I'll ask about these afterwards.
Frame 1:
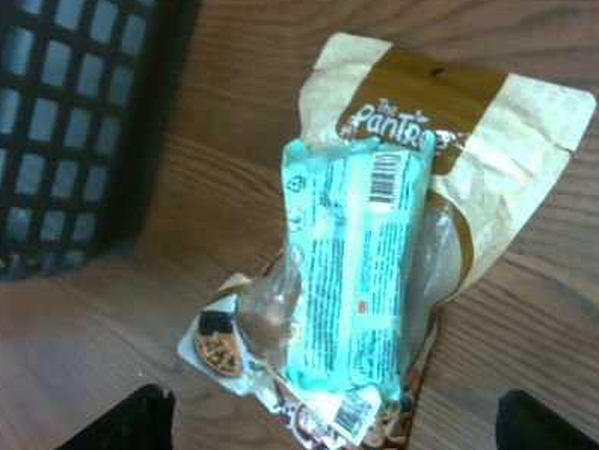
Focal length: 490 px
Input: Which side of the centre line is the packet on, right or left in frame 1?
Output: right
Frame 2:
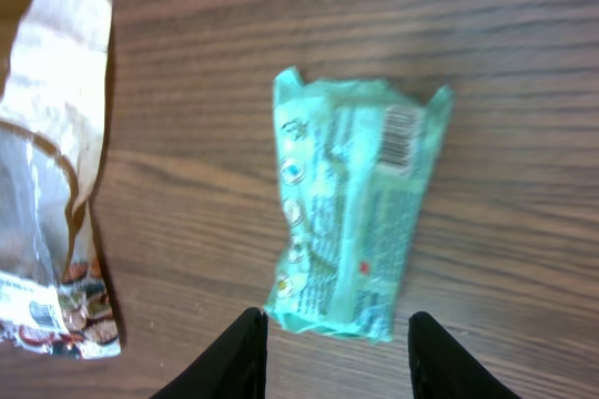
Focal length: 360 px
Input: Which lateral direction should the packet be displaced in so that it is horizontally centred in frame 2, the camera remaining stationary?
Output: right
